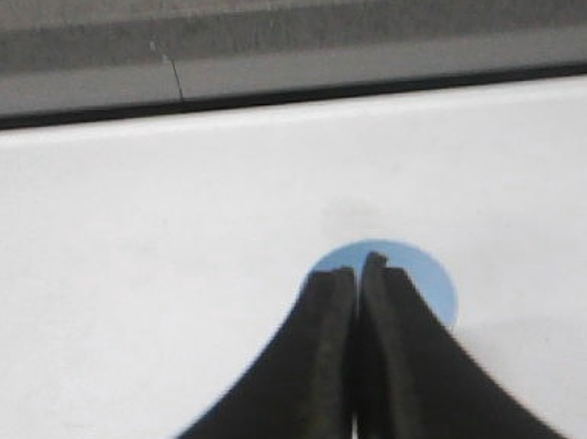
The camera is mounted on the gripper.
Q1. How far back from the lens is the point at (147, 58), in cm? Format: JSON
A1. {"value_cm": 55.3}

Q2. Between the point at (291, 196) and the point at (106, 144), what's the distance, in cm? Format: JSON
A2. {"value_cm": 15.6}

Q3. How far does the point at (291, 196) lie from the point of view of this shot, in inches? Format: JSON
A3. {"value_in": 20.4}

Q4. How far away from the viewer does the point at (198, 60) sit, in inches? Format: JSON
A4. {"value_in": 21.9}

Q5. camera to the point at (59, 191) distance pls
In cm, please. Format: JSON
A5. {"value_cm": 54.7}

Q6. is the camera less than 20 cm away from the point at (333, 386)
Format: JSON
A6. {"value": true}

